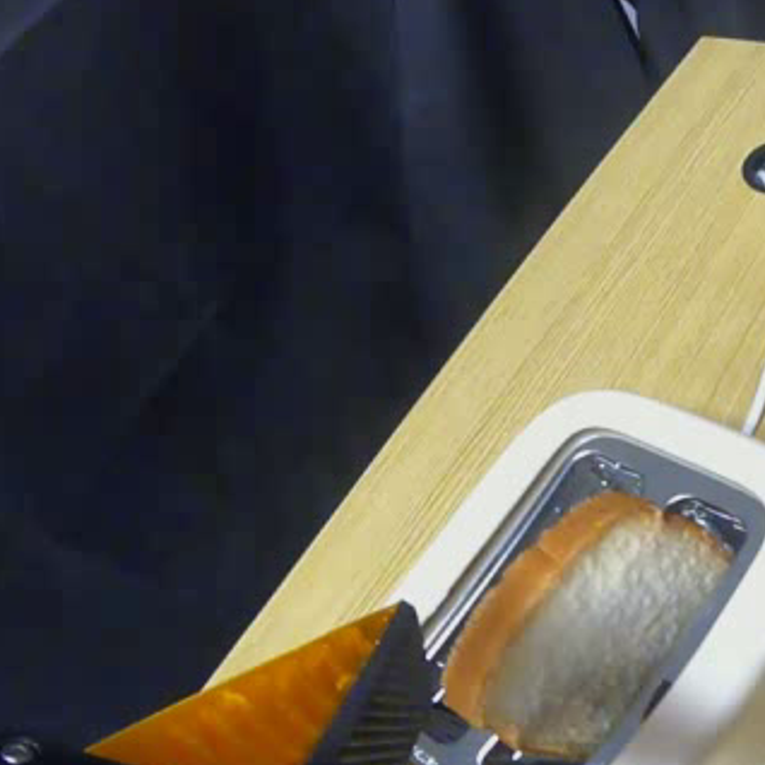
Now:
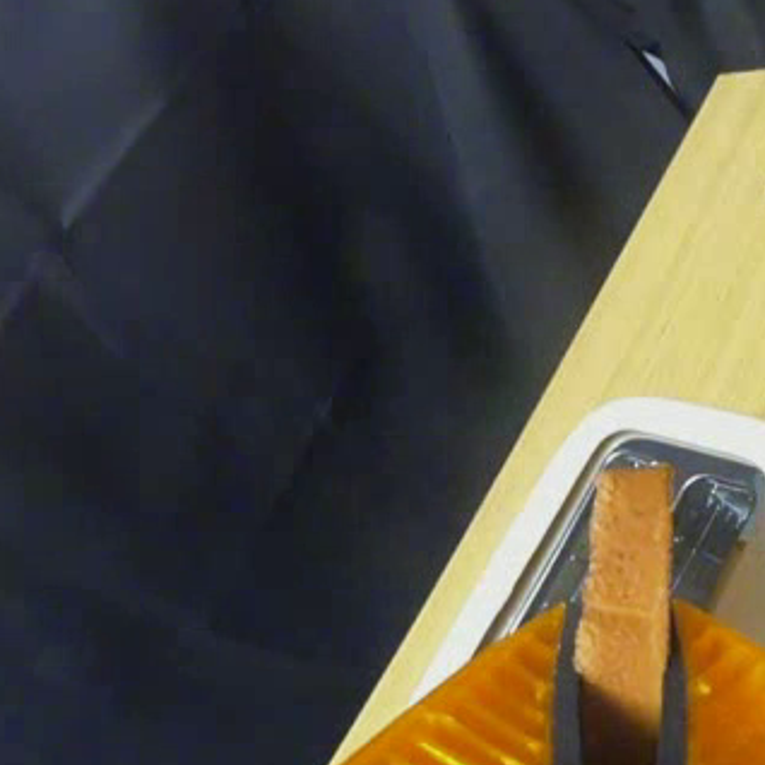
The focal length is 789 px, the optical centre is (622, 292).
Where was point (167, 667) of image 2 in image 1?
[8, 577]
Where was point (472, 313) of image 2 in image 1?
[387, 240]
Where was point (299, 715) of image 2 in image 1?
[136, 638]
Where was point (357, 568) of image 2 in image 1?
[213, 491]
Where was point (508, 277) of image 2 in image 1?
[431, 206]
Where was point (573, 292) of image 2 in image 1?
[486, 231]
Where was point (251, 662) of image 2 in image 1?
[93, 579]
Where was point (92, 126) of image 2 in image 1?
out of view
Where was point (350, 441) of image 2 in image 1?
[226, 356]
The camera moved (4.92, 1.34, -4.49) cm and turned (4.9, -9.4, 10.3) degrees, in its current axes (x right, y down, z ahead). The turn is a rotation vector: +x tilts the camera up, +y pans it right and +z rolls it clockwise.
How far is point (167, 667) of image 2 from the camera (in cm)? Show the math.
Match in image 1: (8, 577)
Lens distortion: too large to triangulate
Estimated depth ≈ 73.6 cm
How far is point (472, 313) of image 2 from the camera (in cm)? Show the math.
Match in image 1: (387, 240)
Lens distortion: too large to triangulate
Estimated depth ≈ 104.3 cm
